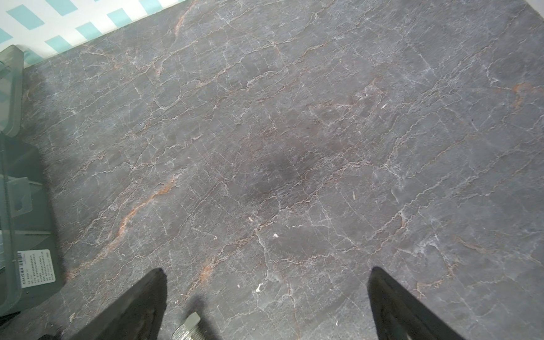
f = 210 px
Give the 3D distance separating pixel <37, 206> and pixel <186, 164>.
17.9 centimetres.

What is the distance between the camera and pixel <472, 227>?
19.0 centimetres.

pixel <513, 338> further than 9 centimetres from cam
Yes.

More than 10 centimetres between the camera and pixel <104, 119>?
Yes.

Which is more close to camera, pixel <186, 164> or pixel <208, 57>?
Pixel <186, 164>.

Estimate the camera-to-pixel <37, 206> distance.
23.9 centimetres.

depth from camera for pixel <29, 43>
34.2 centimetres.

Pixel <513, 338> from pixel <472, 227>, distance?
7.7 centimetres.

